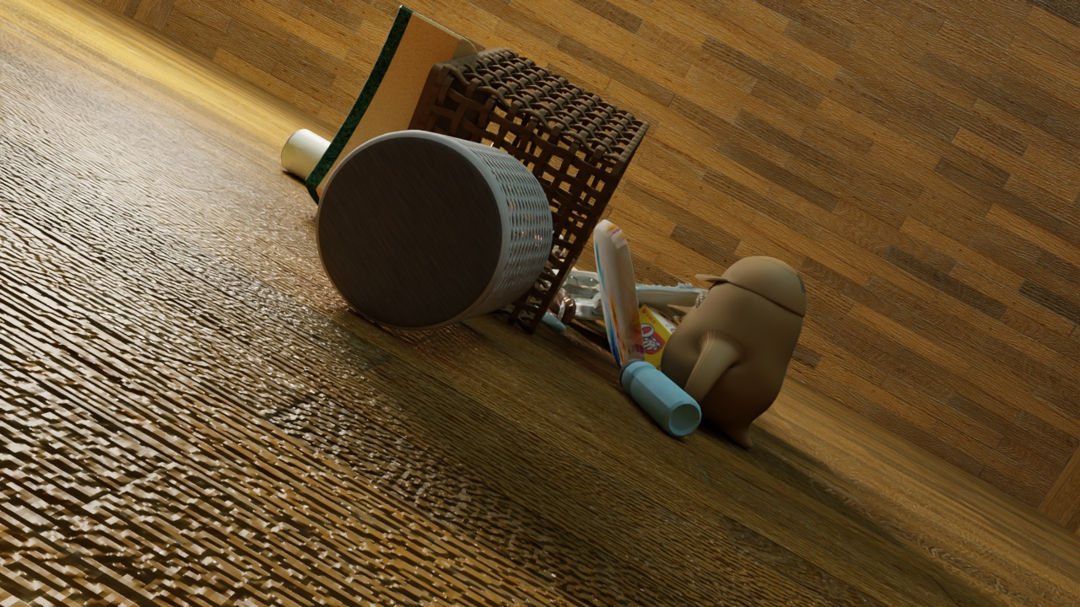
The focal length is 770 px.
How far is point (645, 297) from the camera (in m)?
1.085
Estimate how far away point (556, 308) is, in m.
1.042
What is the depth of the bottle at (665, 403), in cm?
77.4
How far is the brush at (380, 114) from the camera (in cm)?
91.9
